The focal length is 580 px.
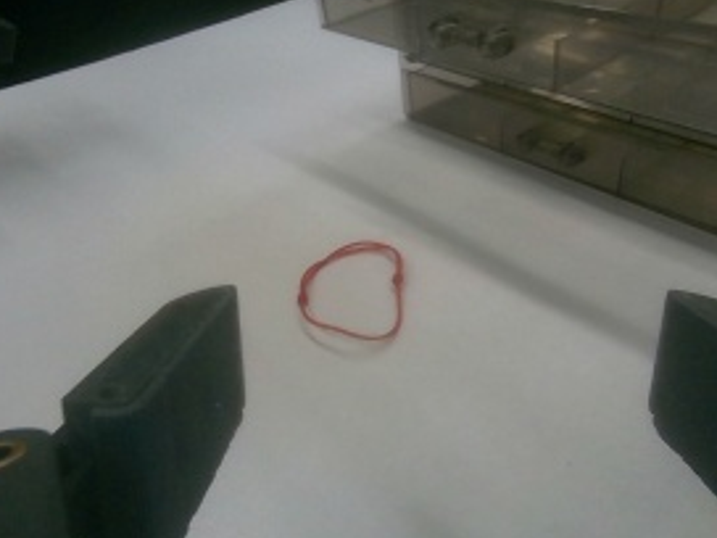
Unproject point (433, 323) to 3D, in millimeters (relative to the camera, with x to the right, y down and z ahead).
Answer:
(29, 21, 221)

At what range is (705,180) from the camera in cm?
22.8

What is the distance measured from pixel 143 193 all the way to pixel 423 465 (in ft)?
0.79

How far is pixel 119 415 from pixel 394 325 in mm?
165

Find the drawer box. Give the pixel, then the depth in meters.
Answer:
[639, 88], 0.175 meters

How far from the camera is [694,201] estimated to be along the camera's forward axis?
236mm

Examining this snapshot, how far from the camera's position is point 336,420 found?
190 mm

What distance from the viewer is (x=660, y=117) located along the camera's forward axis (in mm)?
174

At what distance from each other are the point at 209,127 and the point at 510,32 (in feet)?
0.82

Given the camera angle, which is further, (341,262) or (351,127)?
(351,127)

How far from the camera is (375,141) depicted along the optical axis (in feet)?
1.15

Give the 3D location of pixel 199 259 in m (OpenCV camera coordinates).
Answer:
(-0.074, -0.004, 0.275)

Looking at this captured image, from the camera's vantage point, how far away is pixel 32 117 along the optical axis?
0.46m

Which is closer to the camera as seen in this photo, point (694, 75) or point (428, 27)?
point (694, 75)

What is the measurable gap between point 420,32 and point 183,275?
5.89 inches

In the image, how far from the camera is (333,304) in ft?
0.78

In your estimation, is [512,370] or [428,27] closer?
[512,370]

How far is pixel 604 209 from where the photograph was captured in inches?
10.36
